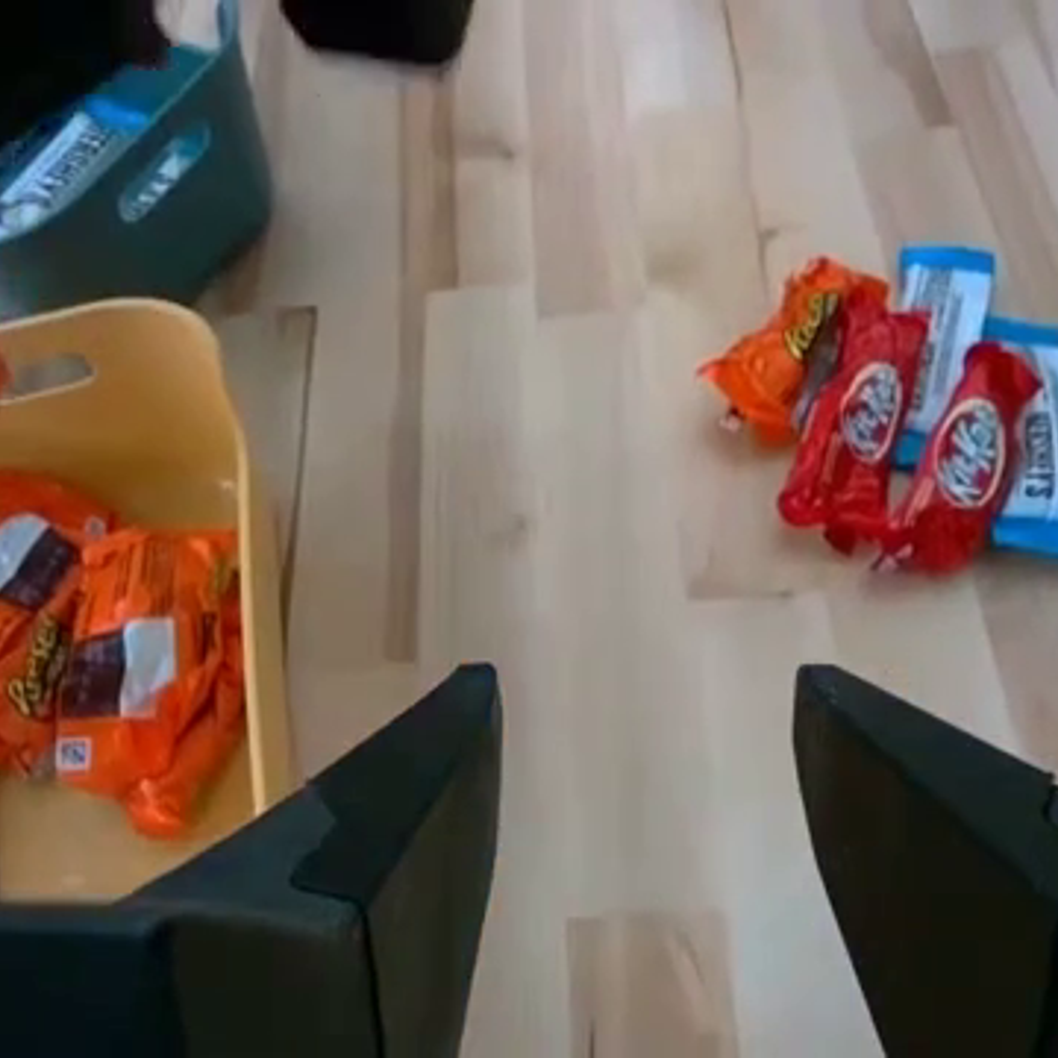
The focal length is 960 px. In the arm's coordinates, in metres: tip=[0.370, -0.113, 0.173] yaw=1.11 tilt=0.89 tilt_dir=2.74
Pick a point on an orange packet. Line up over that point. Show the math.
Orange packet: at (154, 574)
Going straight down, the gripper lands at: (651, 938)
Offset right in the picture ~ -0.141 m
Offset up in the picture ~ 0.096 m
Picture right, in the arm's axes = (cos(yaw), sin(yaw)) = (cos(1.11), sin(1.11)) = (0.445, 0.896)
Picture up, in the arm's axes = (-sin(yaw), cos(yaw)) = (-0.896, 0.445)
Move = offset right * picture right + offset up * picture up = -0.141 * (0.445, 0.896) + 0.096 * (-0.896, 0.445) = (-0.149, -0.084) m
Goal = tip + move = (0.370, -0.113) + (-0.149, -0.084) = (0.221, -0.197) m
Distance to move = sqrt((-0.149)**2 + (-0.084)**2) = 0.171 m
Lined up to begin with (within 0.02 m)? 0.171 >= 0.02, so no
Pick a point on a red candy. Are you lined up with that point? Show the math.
Red candy: at (938, 530)
Going straight down, the gripper lands at: (651, 938)
Offset right in the picture ~ 0.092 m
Offset up in the picture ~ 0.109 m
Picture right, in the arm's axes = (cos(yaw), sin(yaw)) = (cos(1.11), sin(1.11)) = (0.445, 0.896)
Picture up, in the arm's axes = (-sin(yaw), cos(yaw)) = (-0.896, 0.445)
Move = offset right * picture right + offset up * picture up = 0.092 * (0.445, 0.896) + 0.109 * (-0.896, 0.445) = (-0.057, 0.131) m
Goal = tip + move = (0.370, -0.113) + (-0.057, 0.131) = (0.313, 0.018) m
Distance to move = sqrt((-0.057)**2 + 0.131**2) = 0.143 m
Lined up (within 0.02 m)? 0.143 >= 0.02, so no
